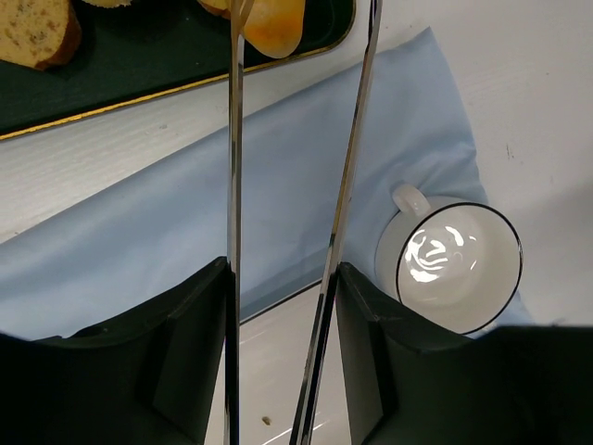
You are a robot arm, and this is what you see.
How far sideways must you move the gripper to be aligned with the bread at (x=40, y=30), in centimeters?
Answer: 15.3 cm left
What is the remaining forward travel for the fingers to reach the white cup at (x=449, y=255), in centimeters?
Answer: 9.8 cm
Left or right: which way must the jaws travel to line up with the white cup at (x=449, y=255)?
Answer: right
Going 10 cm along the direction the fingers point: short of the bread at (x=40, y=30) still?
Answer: yes
